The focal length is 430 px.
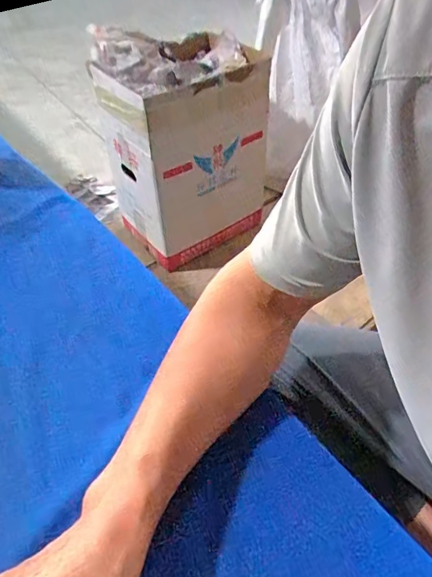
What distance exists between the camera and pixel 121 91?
109.9 centimetres

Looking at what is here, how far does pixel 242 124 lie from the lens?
1124 millimetres

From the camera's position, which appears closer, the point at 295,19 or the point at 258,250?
the point at 258,250

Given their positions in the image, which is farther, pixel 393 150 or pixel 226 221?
pixel 226 221

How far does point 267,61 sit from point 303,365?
93.5cm

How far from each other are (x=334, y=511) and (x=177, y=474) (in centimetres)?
13.9

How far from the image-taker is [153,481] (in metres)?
0.288

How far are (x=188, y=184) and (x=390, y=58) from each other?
37.77 inches

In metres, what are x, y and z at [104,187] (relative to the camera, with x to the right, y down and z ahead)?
(-0.478, -0.431, 1.860)

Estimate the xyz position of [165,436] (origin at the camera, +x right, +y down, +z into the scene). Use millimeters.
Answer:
(-36, 104, 305)

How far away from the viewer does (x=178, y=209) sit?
47.49 inches

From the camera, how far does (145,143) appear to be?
1.095 m

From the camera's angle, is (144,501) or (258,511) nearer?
(144,501)

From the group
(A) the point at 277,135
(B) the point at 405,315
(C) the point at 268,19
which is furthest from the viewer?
(A) the point at 277,135

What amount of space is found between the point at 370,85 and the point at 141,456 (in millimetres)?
275

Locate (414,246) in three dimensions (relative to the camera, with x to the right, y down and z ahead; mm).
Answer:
(127, -27, 277)

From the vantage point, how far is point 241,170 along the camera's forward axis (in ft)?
4.160

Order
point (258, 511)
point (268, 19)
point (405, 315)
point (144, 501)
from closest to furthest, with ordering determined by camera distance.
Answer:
point (144, 501)
point (405, 315)
point (258, 511)
point (268, 19)

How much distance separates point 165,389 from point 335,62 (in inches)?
51.47

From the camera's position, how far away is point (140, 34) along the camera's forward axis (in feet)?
3.454

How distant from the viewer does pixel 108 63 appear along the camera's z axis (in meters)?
1.055

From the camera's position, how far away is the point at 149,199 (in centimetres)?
125.9

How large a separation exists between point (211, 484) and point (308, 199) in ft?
0.764
